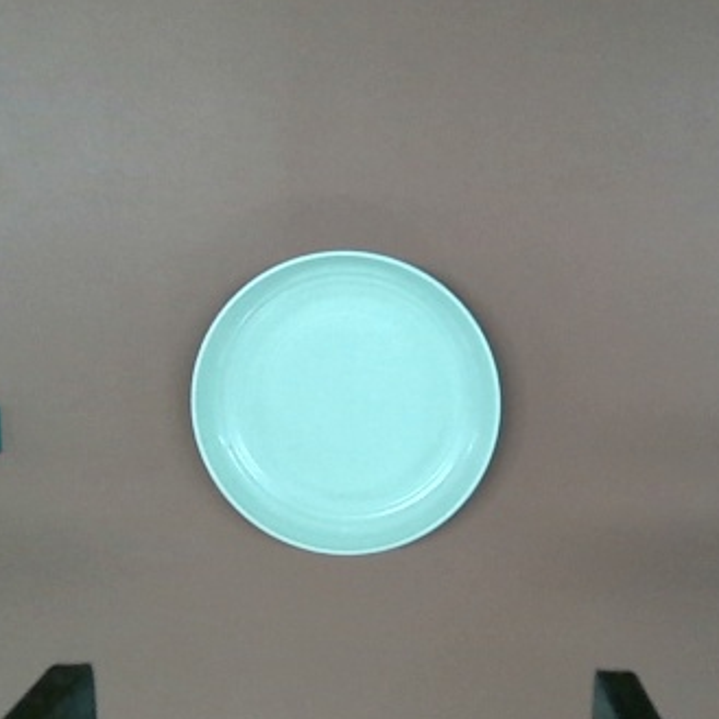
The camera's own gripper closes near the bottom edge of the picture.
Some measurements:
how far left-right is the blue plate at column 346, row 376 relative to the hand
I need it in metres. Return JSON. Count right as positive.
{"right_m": -0.026}
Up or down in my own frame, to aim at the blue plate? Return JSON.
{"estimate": "up"}
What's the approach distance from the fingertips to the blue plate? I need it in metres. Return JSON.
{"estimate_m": 0.399}
